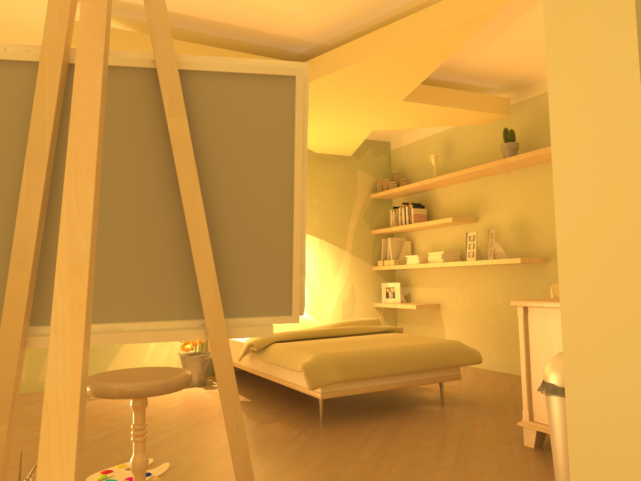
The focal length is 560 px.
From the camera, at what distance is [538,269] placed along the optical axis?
14.8 feet

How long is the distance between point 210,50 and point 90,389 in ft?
7.70

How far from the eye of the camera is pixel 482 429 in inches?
121

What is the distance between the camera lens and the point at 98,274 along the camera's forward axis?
145cm

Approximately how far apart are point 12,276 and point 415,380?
8.69 ft

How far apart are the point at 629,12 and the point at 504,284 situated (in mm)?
3330

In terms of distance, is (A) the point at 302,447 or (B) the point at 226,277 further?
(A) the point at 302,447

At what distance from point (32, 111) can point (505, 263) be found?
3884 mm

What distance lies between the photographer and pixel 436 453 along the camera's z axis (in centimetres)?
268

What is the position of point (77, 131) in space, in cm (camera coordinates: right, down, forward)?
(-43, -19, 98)

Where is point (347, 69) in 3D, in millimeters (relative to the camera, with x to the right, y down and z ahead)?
(166, -1067, 3458)

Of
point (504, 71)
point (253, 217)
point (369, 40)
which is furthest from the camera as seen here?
point (504, 71)

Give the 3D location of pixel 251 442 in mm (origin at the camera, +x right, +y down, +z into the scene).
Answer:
(-367, 1071, 2944)

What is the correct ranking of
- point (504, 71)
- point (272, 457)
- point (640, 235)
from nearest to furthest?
point (640, 235)
point (272, 457)
point (504, 71)

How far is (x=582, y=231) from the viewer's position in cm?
189

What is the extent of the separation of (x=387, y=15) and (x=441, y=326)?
10.7 ft

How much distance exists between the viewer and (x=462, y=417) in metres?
3.34

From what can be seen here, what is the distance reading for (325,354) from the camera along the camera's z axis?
319 cm

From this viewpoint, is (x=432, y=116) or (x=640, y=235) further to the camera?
(x=432, y=116)

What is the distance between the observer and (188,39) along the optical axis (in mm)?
3544

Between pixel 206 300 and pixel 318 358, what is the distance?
1819mm

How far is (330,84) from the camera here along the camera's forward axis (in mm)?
3718

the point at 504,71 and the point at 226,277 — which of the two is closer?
the point at 226,277
